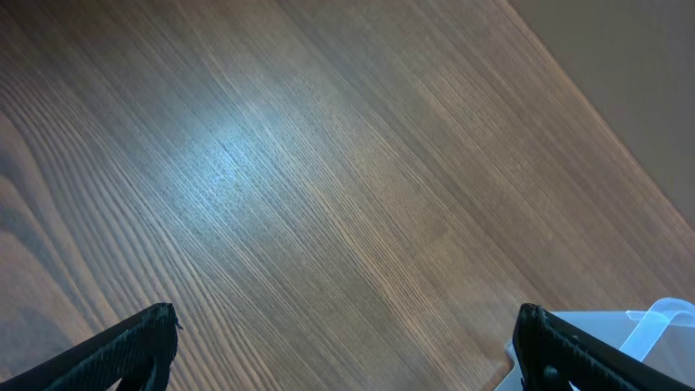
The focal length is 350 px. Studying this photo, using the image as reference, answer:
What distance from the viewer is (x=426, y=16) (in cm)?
43.5

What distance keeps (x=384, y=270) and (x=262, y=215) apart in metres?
0.132

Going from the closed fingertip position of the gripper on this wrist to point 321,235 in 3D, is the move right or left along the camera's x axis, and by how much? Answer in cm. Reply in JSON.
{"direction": "left", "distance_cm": 2.6}

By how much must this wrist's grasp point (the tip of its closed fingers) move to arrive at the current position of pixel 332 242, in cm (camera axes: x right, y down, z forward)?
(-1.5, 1.1, 25.1)

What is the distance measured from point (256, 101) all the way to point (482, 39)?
296 millimetres

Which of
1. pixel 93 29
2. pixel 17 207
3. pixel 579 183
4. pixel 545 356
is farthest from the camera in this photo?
pixel 579 183

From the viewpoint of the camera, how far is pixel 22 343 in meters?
0.276

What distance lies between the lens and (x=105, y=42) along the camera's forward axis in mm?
342

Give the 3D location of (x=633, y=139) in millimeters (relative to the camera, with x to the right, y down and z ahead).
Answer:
(362, -73, 443)

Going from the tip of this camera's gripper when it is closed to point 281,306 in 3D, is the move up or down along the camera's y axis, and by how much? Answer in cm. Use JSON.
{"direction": "down", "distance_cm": 6.7}

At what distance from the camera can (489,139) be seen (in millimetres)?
413

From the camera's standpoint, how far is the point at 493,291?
0.371 metres

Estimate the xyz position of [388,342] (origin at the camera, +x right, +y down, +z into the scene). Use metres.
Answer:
(0.037, 0.139, 0.336)

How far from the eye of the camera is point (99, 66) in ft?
1.102

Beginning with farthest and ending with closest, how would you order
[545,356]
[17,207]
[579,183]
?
[579,183] > [17,207] > [545,356]

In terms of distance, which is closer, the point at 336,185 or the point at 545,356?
the point at 545,356

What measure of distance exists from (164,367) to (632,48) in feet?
1.671

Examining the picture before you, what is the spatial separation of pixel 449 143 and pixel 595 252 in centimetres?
21.6

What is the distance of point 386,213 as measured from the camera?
36.5 cm

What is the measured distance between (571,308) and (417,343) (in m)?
0.186

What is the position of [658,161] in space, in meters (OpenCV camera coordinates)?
(0.387, -0.044, 0.436)

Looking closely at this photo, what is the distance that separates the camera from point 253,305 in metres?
0.318

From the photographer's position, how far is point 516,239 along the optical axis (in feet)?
1.283

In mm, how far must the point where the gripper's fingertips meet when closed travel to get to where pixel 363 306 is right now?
254

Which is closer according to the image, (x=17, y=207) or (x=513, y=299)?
(x=17, y=207)

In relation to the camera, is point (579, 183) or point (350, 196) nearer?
point (350, 196)
